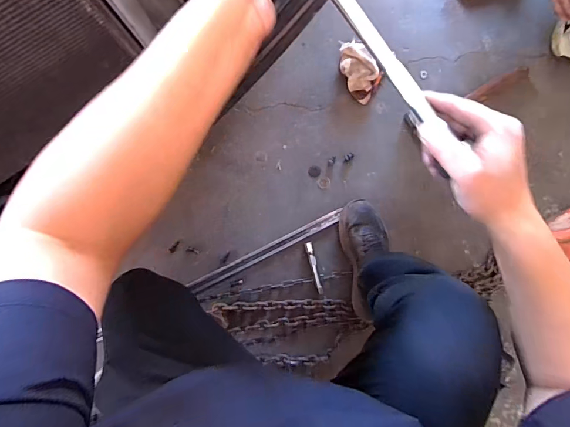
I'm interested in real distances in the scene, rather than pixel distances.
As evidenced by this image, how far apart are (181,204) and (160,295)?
0.260 metres

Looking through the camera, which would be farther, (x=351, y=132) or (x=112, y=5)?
(x=351, y=132)

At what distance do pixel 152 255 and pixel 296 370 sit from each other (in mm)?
436

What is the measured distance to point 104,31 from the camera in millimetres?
459

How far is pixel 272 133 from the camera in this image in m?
0.888

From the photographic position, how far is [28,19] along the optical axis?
0.381 metres

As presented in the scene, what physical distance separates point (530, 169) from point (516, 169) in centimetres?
70.4

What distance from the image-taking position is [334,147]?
86.4cm

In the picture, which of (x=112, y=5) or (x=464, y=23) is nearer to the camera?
(x=112, y=5)

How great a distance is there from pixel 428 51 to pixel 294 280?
0.650 m

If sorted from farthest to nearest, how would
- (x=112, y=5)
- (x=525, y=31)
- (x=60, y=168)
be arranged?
(x=525, y=31) → (x=112, y=5) → (x=60, y=168)

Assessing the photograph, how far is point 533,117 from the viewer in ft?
2.727

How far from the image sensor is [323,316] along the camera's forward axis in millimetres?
856

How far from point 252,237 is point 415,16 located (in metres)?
0.678

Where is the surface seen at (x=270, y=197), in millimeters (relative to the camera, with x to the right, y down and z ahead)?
(-33, -39, 880)

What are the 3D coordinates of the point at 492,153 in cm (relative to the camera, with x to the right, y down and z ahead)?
(17.6, -5.1, 29.5)

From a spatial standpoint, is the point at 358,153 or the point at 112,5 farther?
the point at 358,153

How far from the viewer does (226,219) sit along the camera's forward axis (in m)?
0.877

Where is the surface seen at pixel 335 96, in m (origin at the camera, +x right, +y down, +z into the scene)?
(0.123, -0.283, 0.867)

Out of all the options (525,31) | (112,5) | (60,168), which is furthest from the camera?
(525,31)

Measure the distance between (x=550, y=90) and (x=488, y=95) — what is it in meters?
0.191

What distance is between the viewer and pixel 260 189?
0.881 m

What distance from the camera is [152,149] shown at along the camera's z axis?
28.6cm
